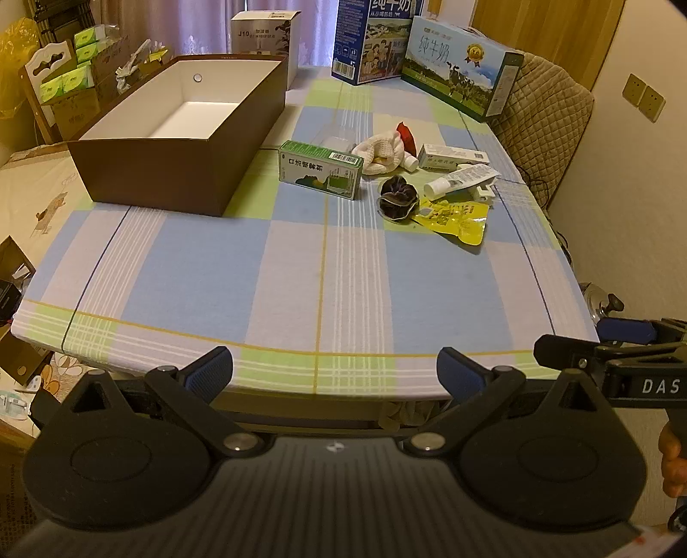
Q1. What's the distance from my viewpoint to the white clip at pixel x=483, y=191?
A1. 44.2 centimetres

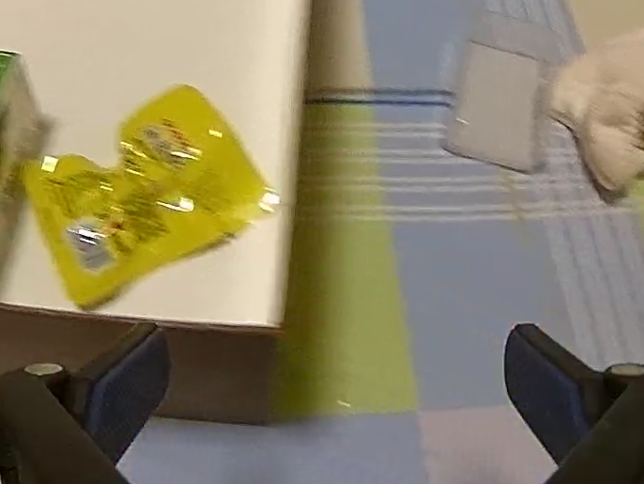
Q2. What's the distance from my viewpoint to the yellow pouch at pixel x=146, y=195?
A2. 31.6 centimetres

